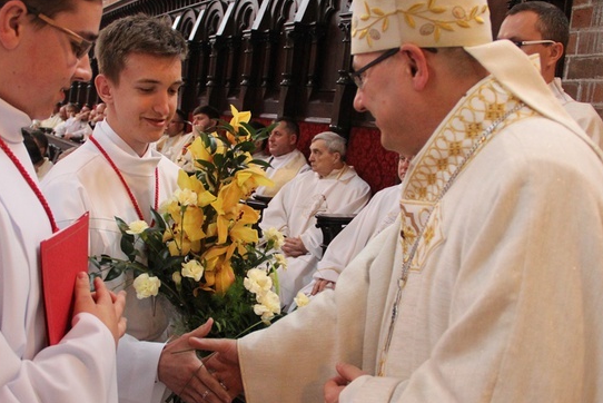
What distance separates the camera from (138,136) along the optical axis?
2.19 meters

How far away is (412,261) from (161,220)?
2.92 feet

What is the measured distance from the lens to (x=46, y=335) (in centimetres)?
127

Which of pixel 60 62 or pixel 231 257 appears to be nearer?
pixel 60 62

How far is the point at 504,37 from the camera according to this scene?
3.30 metres

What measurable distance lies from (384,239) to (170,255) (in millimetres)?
636

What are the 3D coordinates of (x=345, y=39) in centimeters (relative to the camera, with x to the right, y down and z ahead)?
(38, -141, 586)

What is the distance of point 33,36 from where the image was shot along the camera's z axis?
47.5 inches

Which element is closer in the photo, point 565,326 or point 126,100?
point 565,326

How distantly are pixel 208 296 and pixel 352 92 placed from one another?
416 cm

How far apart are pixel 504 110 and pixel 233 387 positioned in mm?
1073

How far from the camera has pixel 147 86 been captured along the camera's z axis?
7.17 ft

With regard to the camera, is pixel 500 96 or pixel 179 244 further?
pixel 179 244

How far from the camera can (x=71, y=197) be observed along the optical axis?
193cm

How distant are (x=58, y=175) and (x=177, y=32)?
66cm

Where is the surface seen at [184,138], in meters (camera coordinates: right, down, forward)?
(-1.52, -0.81, 8.60)

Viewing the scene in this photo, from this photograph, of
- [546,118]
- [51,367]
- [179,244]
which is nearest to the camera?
[51,367]

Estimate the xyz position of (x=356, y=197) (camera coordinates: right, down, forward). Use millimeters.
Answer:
(463, -33, 5695)

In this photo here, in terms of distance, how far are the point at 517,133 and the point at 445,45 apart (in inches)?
10.9

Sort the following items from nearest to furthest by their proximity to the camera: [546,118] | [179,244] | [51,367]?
[51,367] < [546,118] < [179,244]

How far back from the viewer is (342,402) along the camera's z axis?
4.86ft

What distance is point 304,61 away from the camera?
22.1ft

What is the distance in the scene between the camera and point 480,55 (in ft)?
4.77
